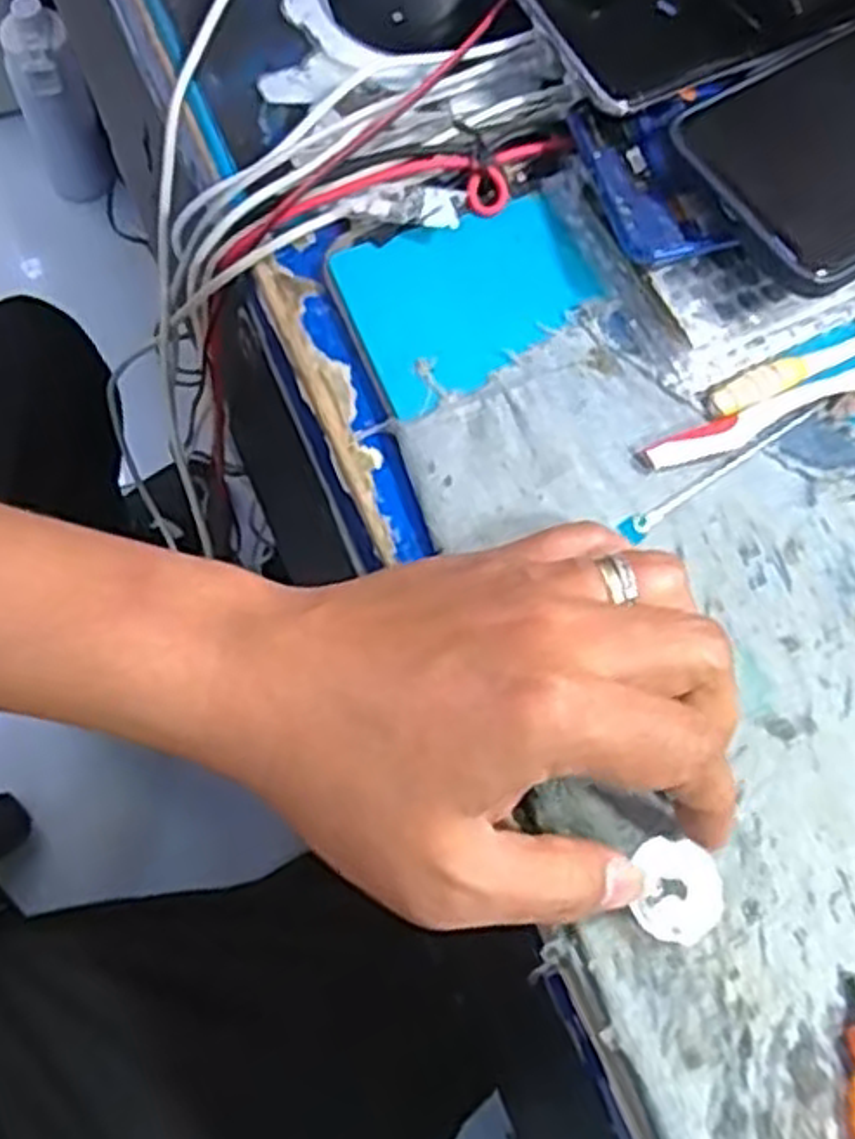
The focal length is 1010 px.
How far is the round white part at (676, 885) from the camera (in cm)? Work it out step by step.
Edge pixels: (682, 838), (682, 948)
Real span ≈ 3.2 cm
Span in pixels = 948 - 838 = 110 px
Distance from the camera = focal length · real span / span in pixels = 1010 · 3.2 / 110 = 29.4 cm
